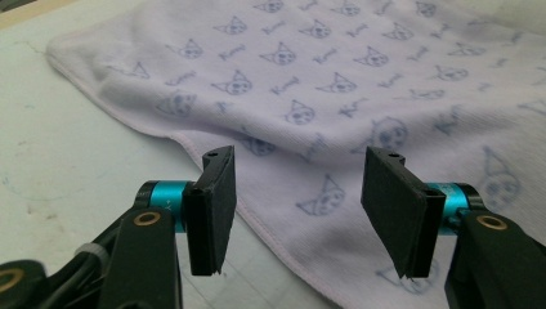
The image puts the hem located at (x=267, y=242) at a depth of 152 mm.
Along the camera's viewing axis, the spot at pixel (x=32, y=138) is 186 mm out.
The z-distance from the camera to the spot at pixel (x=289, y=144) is 174 mm.
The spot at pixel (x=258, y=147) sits 185 mm from the camera.
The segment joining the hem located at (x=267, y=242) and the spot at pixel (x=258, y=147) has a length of 63 mm.
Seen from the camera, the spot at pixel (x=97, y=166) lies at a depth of 175 mm.
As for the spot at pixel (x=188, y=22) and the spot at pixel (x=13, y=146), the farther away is the spot at pixel (x=188, y=22).
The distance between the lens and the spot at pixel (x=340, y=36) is 258 mm.
